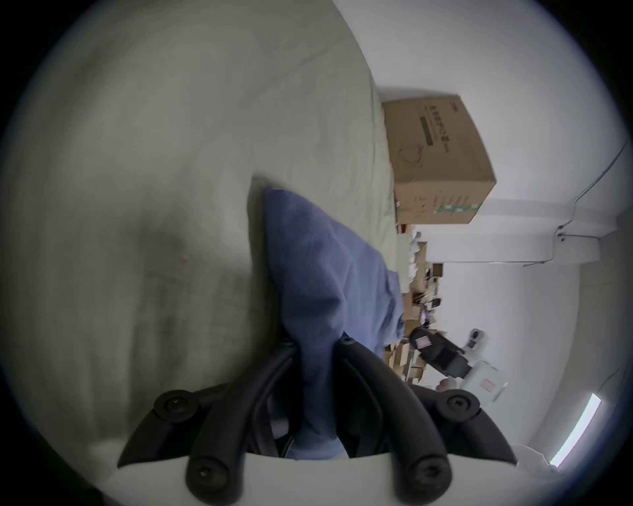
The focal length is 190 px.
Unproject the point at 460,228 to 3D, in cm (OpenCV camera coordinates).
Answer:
(216.4, -38.5, 228.7)

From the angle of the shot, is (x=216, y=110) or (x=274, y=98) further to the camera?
(x=274, y=98)

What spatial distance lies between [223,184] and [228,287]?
0.051 m

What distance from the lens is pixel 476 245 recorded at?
2.203 m

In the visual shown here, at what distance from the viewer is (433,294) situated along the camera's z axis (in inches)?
102.77

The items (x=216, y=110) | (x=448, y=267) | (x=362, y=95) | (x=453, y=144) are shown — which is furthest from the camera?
(x=448, y=267)

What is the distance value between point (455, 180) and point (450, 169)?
0.053m

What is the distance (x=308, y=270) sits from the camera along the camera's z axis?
0.099 m

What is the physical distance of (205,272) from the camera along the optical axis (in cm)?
7.5

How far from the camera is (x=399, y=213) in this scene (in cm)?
101.8

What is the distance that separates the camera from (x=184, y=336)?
6.3 cm

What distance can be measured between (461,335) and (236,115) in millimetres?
3542

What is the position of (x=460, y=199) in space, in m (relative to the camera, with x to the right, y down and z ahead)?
(0.700, -0.267, 0.713)

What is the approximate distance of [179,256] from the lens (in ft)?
0.208

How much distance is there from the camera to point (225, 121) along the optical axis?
2.87 inches

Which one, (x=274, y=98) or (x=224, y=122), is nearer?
(x=224, y=122)

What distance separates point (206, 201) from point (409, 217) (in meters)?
1.173

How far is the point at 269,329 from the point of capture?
11.3cm

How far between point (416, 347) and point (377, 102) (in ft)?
3.023

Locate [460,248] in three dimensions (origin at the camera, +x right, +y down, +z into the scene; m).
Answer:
(2.200, -0.077, 2.334)

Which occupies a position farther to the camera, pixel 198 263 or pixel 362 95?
pixel 362 95

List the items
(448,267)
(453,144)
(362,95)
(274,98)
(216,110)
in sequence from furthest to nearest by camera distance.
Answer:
(448,267) → (453,144) → (362,95) → (274,98) → (216,110)

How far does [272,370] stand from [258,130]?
0.126 meters
